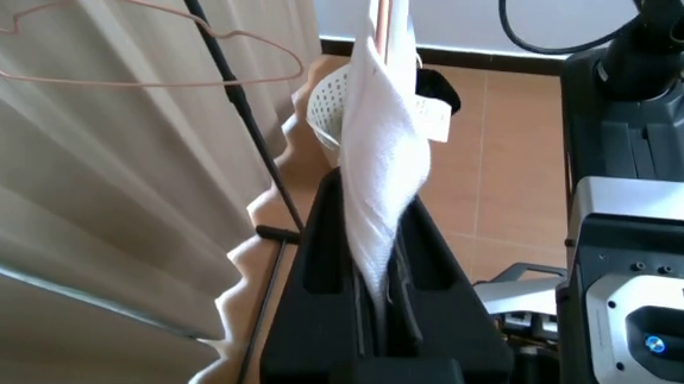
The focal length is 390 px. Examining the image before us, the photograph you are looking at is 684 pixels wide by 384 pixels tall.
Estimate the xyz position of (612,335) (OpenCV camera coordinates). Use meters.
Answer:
(0.280, 0.150, 0.409)

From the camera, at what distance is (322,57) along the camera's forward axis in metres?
1.841

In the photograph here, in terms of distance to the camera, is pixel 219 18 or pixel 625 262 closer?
pixel 625 262

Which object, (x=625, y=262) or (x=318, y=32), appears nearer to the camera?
(x=625, y=262)

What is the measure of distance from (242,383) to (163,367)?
310 mm

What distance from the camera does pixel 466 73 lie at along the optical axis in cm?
173.5

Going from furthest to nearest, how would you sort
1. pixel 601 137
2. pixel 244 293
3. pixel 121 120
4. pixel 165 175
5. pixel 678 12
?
pixel 244 293
pixel 165 175
pixel 121 120
pixel 601 137
pixel 678 12

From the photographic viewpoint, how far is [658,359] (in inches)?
15.65

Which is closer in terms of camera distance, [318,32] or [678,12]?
[678,12]

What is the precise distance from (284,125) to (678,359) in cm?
144.4

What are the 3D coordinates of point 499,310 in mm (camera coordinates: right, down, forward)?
(416, 316, 1044)

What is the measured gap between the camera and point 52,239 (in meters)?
0.604

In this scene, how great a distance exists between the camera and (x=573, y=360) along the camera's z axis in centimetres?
45.4

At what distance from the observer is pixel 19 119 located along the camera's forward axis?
52.9 cm

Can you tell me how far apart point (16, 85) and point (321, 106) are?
3.256ft

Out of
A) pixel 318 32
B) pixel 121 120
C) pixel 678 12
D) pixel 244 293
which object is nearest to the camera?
pixel 678 12

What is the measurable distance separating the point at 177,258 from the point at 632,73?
99.5 centimetres

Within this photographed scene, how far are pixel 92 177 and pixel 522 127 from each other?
1475 mm

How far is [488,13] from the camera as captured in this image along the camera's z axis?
154.4cm

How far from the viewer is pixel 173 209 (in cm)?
99.2

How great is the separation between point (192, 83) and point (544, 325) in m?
1.120

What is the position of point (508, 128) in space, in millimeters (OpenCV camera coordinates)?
(661, -253, 1564)

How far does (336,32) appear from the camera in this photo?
1757mm
